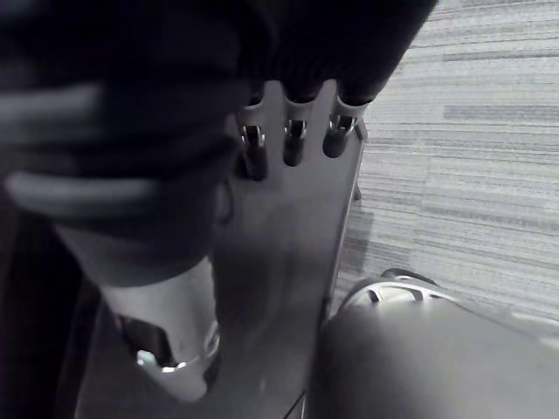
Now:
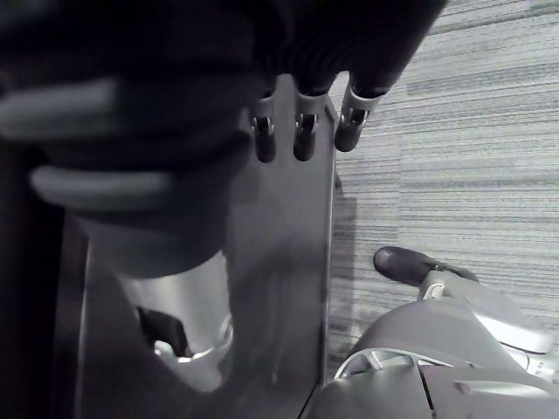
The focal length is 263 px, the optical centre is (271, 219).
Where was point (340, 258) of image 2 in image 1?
[347, 271]
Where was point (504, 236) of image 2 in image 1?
[519, 278]
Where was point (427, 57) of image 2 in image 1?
[471, 81]
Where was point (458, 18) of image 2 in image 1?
[508, 46]
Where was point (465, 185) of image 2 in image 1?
[488, 219]
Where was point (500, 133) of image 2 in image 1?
[534, 172]
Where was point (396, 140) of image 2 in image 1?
[423, 161]
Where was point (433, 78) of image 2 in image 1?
[473, 105]
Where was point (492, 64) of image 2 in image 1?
[537, 98]
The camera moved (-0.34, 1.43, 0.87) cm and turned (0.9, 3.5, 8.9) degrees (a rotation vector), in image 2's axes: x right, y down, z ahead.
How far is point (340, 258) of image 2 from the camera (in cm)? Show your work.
Same point in image 1: (347, 271)
Lens distortion: small
Corrected for the turn = (347, 271) rotated by (-0.9, -3.5, -8.9) degrees = (337, 263)
Disparity in y = 263 - 258 = 5 px, too small to triangulate
Depth: about 67.2 cm
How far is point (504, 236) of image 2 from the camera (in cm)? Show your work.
Same point in image 1: (519, 278)
Lens distortion: small
Corrected for the turn = (519, 278) rotated by (-0.9, -3.5, -8.9) degrees = (497, 243)
Disparity in x = 497 - 504 = -7 px, too small to triangulate
Depth: about 53.2 cm
